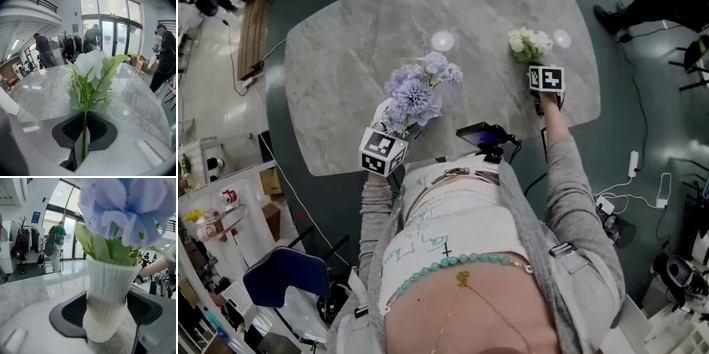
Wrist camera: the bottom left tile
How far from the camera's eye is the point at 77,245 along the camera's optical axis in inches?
142.40

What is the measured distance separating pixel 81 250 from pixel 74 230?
1.23 m

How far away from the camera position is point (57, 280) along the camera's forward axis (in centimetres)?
44.3

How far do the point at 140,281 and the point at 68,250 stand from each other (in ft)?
11.74

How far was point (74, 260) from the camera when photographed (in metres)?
3.80

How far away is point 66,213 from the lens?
8.469ft

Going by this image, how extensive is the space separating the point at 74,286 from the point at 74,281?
0.150ft

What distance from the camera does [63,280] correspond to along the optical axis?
45.7 cm

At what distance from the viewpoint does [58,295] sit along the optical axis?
320 millimetres

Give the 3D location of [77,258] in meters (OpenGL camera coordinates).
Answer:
(-0.627, 0.462, -3.916)

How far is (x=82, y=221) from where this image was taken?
125.74 inches

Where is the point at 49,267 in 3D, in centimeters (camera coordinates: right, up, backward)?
(-153.1, -8.9, -243.2)

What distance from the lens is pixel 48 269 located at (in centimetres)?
227.3

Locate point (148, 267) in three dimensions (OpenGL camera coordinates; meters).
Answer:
(0.336, -0.018, -0.244)

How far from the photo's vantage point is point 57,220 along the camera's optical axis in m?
2.59

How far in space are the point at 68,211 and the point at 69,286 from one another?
372.1cm

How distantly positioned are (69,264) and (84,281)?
2.67 m
